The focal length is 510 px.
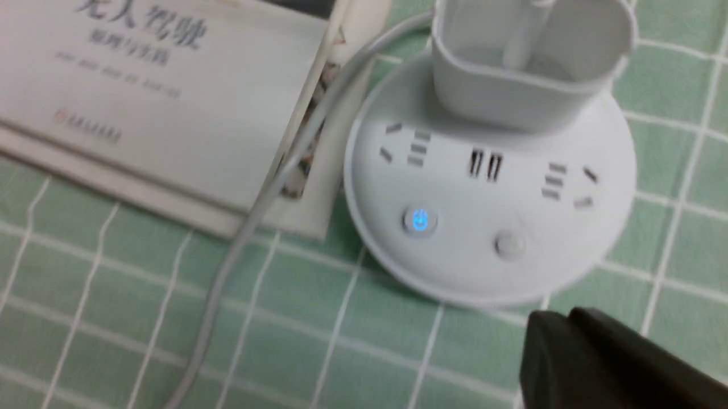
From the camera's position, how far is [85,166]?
0.894 feet

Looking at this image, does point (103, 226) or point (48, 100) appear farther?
point (103, 226)

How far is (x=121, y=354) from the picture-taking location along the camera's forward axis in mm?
286

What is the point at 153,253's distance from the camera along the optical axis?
0.289m

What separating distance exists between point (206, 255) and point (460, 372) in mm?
150

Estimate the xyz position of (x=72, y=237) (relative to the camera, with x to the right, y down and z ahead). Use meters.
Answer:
(-0.173, 0.013, 0.296)

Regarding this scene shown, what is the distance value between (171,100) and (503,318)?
0.200m

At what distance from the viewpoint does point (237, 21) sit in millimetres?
259

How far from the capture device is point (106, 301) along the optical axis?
290mm

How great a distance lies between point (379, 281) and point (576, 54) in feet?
0.467

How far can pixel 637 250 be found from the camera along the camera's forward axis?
0.857 feet

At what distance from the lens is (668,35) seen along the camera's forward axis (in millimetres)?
269

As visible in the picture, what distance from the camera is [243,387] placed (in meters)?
0.275

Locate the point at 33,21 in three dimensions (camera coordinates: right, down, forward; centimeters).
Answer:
(-17.8, -10.1, 27.0)

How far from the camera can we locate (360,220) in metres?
0.251

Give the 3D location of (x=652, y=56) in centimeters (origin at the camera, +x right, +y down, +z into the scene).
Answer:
(14.4, -8.2, 26.9)

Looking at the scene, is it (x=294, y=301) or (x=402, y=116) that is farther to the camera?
(x=294, y=301)

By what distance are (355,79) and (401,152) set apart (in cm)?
5.9

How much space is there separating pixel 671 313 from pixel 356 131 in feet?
0.591

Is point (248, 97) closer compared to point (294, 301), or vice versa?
point (248, 97)

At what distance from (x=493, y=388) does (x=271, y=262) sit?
133mm
